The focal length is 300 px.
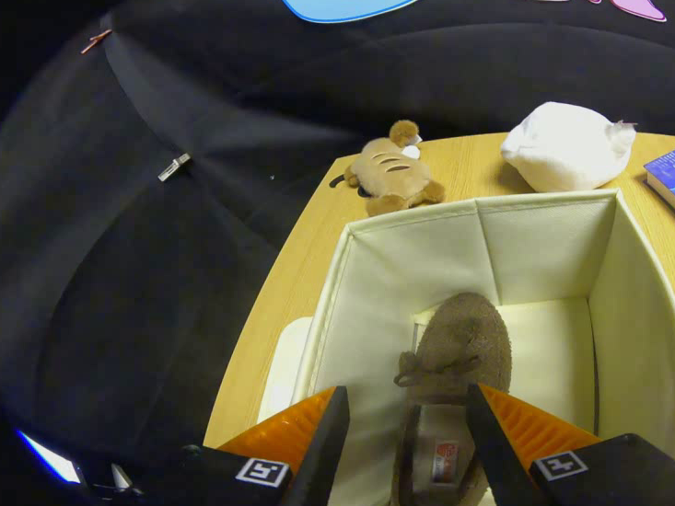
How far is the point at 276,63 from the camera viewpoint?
0.571 m

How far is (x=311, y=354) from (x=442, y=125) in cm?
64.4

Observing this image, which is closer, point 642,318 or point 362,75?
point 642,318

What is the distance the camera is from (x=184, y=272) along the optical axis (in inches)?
31.78

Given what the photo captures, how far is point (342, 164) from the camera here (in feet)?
2.356

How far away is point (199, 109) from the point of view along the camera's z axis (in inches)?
28.12

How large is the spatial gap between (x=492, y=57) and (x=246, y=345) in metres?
0.753

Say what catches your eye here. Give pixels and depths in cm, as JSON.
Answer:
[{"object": "storage box", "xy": [644, 316], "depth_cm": 9.4}]

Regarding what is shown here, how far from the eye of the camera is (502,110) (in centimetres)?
50.5

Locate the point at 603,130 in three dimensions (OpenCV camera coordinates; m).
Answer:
(0.304, -0.186, 0.229)

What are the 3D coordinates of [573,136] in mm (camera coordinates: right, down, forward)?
(265, -170, 252)

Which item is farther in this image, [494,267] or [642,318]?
[494,267]

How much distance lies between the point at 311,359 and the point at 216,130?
2.782ft

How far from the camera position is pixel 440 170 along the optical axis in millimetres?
499

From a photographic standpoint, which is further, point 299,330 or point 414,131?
point 414,131

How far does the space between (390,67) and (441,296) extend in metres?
0.553

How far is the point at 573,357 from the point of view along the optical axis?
18.9cm

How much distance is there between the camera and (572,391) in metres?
0.172
